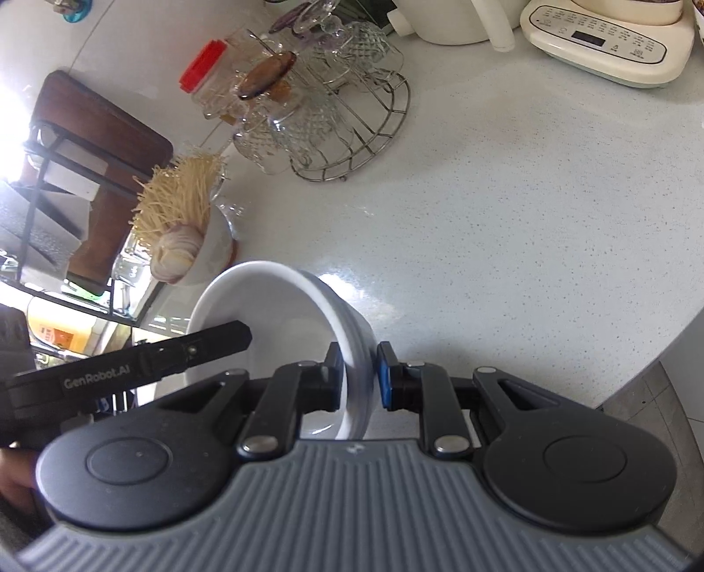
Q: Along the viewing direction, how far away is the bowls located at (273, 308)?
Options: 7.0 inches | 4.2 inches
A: 7.0 inches
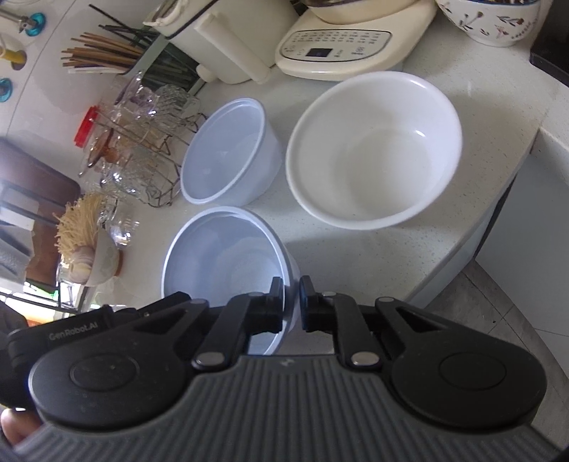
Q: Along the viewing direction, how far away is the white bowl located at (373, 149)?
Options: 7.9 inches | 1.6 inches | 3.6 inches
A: 7.9 inches
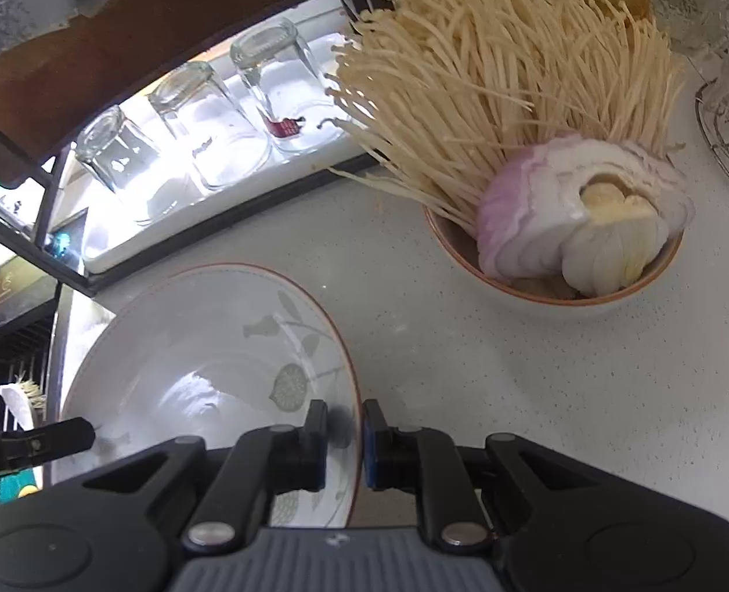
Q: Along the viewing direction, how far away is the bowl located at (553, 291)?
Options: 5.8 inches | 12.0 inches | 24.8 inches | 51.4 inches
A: 5.8 inches
